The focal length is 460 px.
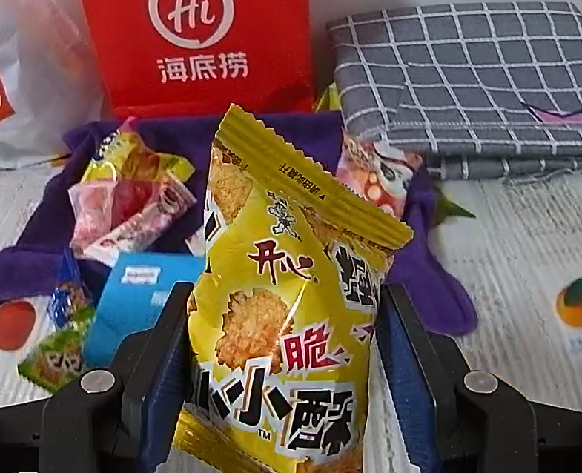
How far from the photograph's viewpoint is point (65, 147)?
1.579 ft

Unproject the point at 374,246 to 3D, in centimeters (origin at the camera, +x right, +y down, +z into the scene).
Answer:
(2.1, 0.3, 11.4)

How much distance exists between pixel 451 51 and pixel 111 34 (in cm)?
37.5

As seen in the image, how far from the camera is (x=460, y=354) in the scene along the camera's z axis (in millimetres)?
87

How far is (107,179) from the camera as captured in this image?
37.5 cm

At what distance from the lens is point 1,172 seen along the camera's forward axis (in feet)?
1.60

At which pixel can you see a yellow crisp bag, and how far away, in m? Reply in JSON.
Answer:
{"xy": [288, 304], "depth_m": 0.092}

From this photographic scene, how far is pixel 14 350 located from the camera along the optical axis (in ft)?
1.01

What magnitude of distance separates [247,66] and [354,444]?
1.329 feet

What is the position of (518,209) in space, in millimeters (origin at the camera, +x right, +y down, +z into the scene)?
(211, -20, 387)

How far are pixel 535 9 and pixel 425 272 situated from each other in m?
0.41

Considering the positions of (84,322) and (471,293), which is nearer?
(84,322)

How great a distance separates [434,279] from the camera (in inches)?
11.85

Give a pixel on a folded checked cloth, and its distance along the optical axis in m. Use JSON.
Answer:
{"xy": [479, 72], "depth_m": 0.453}

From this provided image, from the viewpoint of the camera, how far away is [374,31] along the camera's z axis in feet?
1.59

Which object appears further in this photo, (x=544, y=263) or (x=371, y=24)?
(x=371, y=24)

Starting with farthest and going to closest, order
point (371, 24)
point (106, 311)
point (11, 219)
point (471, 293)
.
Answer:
point (371, 24)
point (11, 219)
point (471, 293)
point (106, 311)

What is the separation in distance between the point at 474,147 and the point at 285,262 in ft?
1.12

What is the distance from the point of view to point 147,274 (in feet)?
0.93
